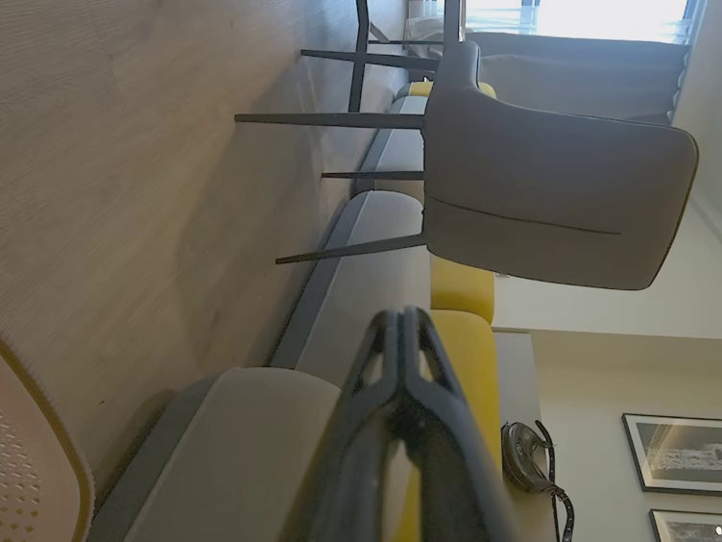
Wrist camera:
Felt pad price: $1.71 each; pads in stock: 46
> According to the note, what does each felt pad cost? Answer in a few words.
$1.71
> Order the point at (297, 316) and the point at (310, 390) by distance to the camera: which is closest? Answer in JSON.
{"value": "point at (310, 390)"}
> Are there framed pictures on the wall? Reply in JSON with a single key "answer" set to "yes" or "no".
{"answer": "yes"}
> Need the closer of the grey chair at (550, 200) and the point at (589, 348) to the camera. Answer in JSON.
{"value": "grey chair at (550, 200)"}
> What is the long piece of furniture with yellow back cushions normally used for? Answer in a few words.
Sitting or lounging
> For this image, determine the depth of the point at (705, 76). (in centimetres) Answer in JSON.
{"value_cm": 318.6}
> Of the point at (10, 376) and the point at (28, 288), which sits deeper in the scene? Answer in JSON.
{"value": "point at (28, 288)"}
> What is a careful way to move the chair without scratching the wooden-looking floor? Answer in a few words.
Lift it, don't drag it
